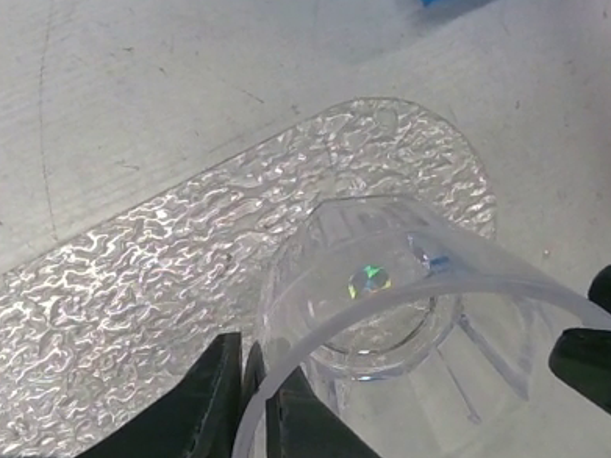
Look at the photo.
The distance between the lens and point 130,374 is 27.2 centimetres.
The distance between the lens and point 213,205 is 28.6 centimetres.
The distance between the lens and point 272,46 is 29.8 centimetres.
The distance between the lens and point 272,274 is 28.7 centimetres.
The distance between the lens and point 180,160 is 28.5 centimetres.
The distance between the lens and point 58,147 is 27.4 centimetres.
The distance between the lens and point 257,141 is 29.3 centimetres.
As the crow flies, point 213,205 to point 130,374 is 8.6 centimetres.
